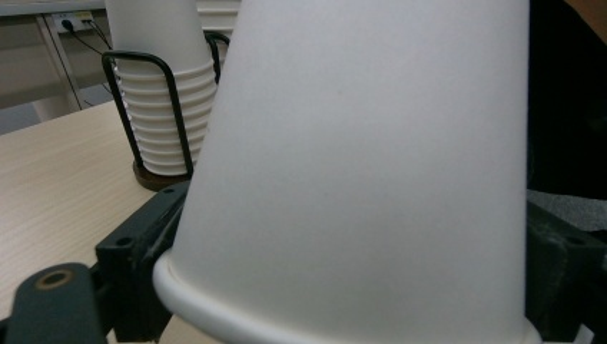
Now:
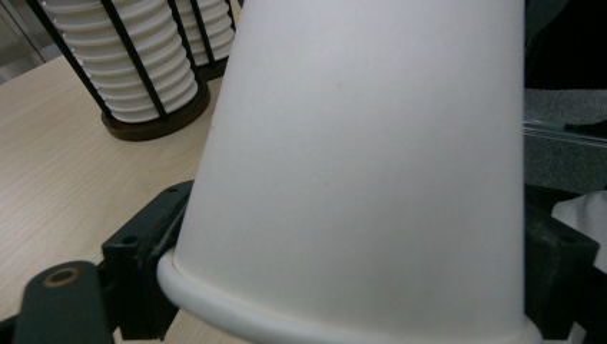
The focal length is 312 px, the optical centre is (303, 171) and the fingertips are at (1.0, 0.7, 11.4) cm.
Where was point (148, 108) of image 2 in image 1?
[178, 164]
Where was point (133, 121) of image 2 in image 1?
[162, 173]
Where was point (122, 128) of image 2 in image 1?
[150, 178]
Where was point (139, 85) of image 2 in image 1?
[176, 144]
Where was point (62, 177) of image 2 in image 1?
[86, 215]
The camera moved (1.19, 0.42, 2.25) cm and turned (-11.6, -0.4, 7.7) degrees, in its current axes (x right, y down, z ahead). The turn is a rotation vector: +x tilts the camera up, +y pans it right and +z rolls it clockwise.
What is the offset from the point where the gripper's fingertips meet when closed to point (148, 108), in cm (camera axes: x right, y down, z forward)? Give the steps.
Match in image 1: (178, 164)
Lens distortion: small
With the camera's turn undone = (178, 164) rotated by (11.6, 0.4, -7.7) degrees = (174, 117)
Disparity in x = 174 - 148 = 26 px
Pixels from centre = 174 - 303 = -129 px
Depth = (focal length × move right - pixels from centre × move ahead) / disparity = (312 × 1.19 - (-129) × 2.25) / 26 = (371.28 - (-290.25)) / 26 = 661.53 / 26 = 25.4 cm
Right of the camera ≈ -12.8 cm
Down from the camera ≈ -5.2 cm
From the fingertips = (right, down, depth) - fingertips = (-12.8, -5.2, 25.4) - (1.0, 0.7, 11.4) = (-13.8, -5.9, 14.0) cm
Is that point where the fingertips would close? no
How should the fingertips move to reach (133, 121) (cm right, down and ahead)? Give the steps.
Match in image 1: (162, 173)
Lens distortion: small
With the camera's turn undone = (162, 173) rotated by (11.6, 0.4, -7.7) degrees = (160, 128)
Disparity in x = 160 - 133 = 27 px
Pixels from centre = 160 - 303 = -143 px
Depth = (focal length × move right - pixels from centre × move ahead) / disparity = (312 × 1.19 - (-143) × 2.25) / 27 = (371.28 - (-321.75)) / 27 = 693.03 / 27 = 25.7 cm
Right of the camera = (x - centre x) × depth / focal length = (133 - 303) × 25.7 / 312 = -14.0 cm
Down from the camera = (y - centre y) × depth / focal length = (121 - 171) × 25.7 / 312 = -4.1 cm
From the fingertips = (right, down, depth) - fingertips = (-14.0, -4.1, 25.7) - (1.0, 0.7, 11.4) = (-15.0, -4.8, 14.3) cm
Is that point where the fingertips would close? no
